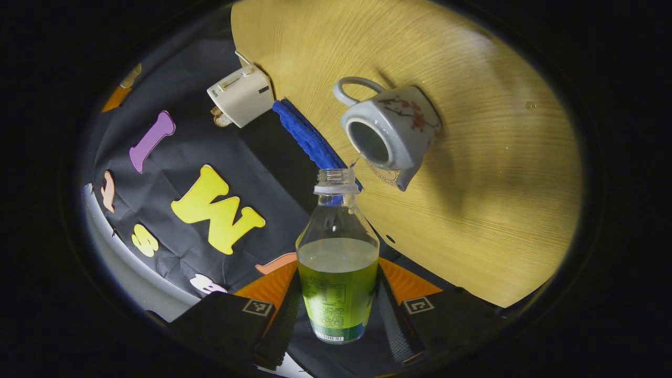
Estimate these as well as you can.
What's the 3D distance the lidless teapot at <391, 134> to the bottle at <338, 262>, in mm? approx. 90 mm
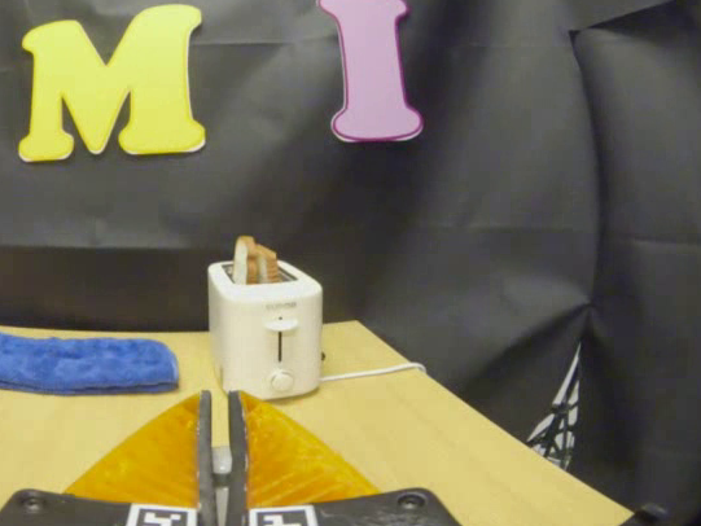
What's the 3D distance the spot at pixel <271, 197> to the wooden worktop at <428, 442>, in mm? approx. 460 mm
